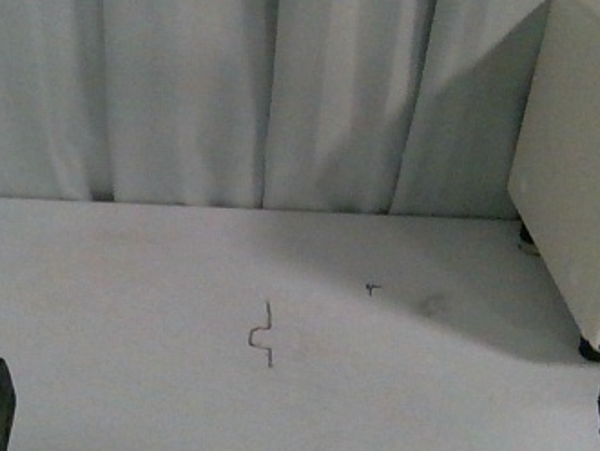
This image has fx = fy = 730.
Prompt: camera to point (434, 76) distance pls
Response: 22.5 inches.

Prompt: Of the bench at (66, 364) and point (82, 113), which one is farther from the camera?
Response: Point (82, 113).

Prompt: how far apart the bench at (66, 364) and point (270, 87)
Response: 10.5 inches.

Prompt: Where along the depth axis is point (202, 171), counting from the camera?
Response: 24.4 inches.

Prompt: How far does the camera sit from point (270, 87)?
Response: 22.8 inches.

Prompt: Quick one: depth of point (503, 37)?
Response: 21.9 inches.

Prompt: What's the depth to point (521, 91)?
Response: 23.0 inches.

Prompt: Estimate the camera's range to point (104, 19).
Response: 21.3 inches.

